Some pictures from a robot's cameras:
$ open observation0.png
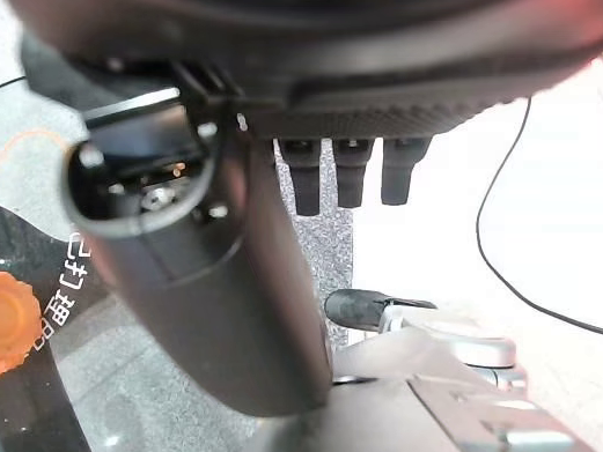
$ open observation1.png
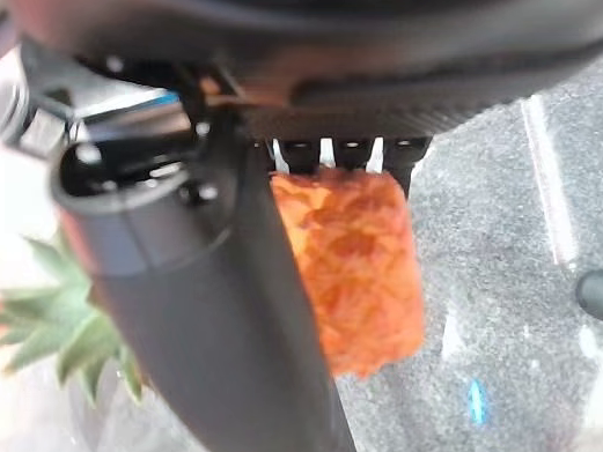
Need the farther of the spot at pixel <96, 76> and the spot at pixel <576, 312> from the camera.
the spot at pixel <576, 312>

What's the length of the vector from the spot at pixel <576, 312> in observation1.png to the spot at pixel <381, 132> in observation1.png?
49.6cm

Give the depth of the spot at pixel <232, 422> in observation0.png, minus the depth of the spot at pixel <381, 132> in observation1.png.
49.7cm

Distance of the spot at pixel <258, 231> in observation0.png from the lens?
5.7cm

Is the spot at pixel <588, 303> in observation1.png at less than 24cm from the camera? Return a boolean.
false

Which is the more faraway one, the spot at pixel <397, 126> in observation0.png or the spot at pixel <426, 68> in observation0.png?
the spot at pixel <397, 126> in observation0.png

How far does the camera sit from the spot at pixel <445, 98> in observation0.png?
5.1cm

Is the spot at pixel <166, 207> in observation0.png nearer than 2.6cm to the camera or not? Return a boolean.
false

